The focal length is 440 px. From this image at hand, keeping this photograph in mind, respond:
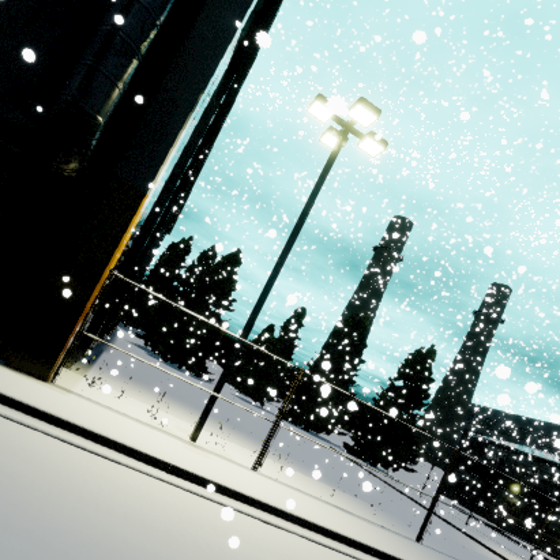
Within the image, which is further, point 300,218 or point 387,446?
point 387,446

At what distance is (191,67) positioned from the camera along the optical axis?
11.2 metres

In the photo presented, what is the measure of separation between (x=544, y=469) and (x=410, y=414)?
13671mm

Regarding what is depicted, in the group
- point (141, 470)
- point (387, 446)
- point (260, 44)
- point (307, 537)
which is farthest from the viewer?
point (387, 446)

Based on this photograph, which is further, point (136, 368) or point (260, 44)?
point (136, 368)

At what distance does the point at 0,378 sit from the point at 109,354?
52.7ft

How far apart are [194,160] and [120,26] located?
2264cm

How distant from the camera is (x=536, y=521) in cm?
3897

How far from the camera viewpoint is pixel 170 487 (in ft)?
24.4

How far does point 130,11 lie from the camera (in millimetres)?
9229

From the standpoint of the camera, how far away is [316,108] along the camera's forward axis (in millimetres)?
12884

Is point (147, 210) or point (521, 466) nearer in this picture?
point (147, 210)

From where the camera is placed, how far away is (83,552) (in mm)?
4134

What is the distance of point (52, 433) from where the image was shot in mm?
6980

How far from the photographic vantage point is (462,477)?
48209mm

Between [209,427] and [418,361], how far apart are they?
30.8 m

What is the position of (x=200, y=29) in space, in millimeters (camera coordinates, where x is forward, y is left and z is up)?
(11328, 1978, 6005)

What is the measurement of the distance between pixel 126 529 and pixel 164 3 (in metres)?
9.99

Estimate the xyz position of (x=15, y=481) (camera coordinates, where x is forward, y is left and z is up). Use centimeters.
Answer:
(490, 325, -249)

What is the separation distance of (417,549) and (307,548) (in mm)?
5250

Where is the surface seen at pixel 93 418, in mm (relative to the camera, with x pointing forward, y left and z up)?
(8345, 3799, -2849)

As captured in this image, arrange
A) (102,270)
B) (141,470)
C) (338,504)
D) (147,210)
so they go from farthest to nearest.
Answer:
1. (147,210)
2. (338,504)
3. (102,270)
4. (141,470)

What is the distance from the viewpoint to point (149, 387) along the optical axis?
714 inches
